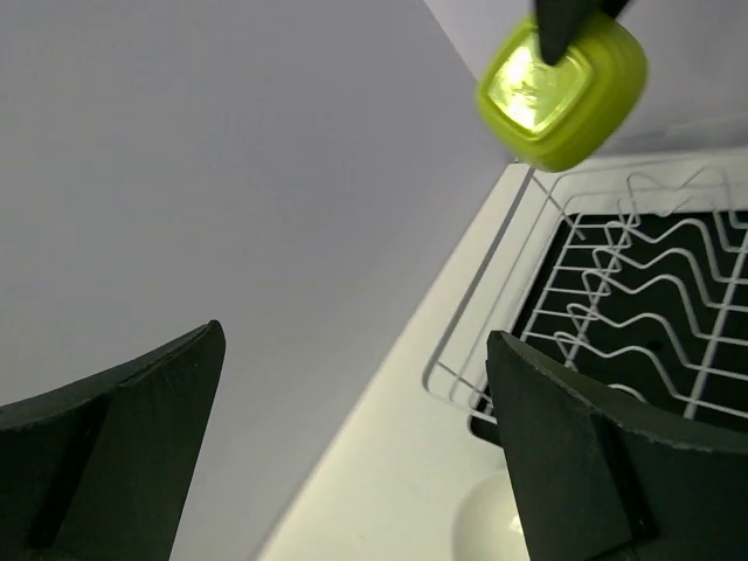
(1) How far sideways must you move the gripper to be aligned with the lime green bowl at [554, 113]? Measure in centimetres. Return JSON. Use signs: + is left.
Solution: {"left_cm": -11.9}
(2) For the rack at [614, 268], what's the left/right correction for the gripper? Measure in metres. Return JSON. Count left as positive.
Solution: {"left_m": -0.257}
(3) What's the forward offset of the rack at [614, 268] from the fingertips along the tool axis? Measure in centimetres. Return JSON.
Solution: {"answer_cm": 23.8}
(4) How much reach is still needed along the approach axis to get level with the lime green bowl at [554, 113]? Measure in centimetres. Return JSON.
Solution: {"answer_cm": 18.6}
